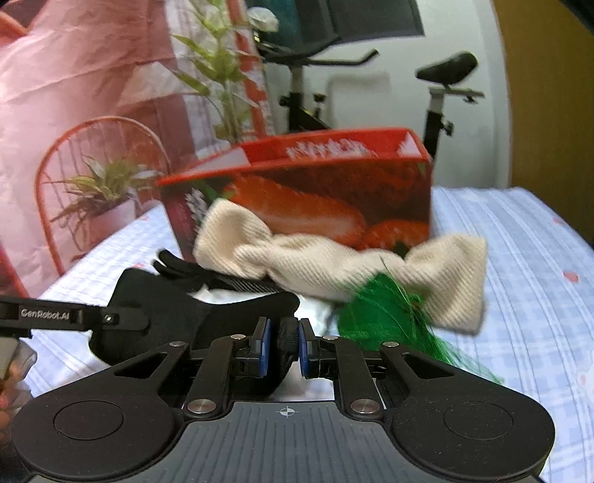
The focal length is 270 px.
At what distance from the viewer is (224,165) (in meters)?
0.426

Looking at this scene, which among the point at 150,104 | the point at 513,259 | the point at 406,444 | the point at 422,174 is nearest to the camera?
the point at 406,444

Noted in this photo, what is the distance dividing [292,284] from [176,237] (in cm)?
18.1

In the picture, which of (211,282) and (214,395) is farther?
(211,282)

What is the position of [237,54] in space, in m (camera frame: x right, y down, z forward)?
(-0.172, -0.752, 0.804)

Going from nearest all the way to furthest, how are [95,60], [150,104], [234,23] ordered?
[95,60], [150,104], [234,23]

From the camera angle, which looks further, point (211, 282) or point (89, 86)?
point (89, 86)

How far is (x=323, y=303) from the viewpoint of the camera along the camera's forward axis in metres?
0.239

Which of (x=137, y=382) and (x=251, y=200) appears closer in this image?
(x=137, y=382)

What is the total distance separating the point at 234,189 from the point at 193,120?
2.148 ft

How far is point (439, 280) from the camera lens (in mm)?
181

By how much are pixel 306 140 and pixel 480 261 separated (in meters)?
0.341

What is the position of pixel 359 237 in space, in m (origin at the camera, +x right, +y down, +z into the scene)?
(0.069, -0.020, 0.248)

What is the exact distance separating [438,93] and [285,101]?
2.081ft

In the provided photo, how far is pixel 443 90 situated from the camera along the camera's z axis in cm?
68.4

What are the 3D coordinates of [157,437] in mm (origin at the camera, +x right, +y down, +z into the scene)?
(-25, 36, 43)

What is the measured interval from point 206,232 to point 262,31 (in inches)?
61.62

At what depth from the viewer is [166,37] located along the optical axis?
0.583m

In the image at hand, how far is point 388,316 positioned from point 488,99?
1208mm

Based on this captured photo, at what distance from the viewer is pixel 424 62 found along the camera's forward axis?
0.847 m

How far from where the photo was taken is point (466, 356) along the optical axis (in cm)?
16.5

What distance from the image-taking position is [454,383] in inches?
2.24

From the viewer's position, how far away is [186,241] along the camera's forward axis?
337 millimetres
